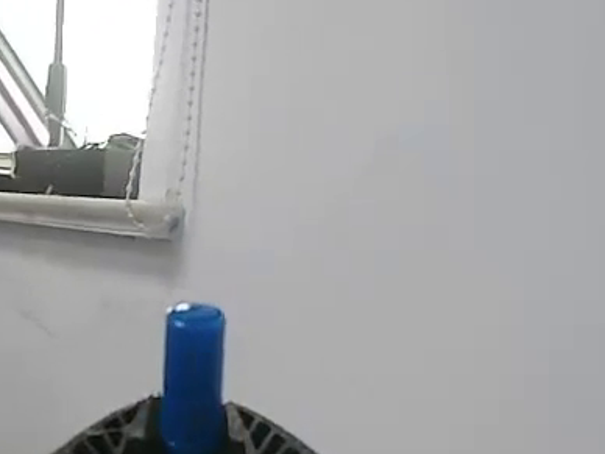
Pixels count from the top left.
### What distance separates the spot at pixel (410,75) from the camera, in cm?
56.0 cm or so.

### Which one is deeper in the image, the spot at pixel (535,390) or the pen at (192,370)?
I think the spot at pixel (535,390).

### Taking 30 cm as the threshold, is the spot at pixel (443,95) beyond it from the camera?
Yes.

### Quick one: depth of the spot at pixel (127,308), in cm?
76.1 cm, roughly.

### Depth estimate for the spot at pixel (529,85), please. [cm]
Around 50.4 cm.

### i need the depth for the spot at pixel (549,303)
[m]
Maybe 0.487 m.

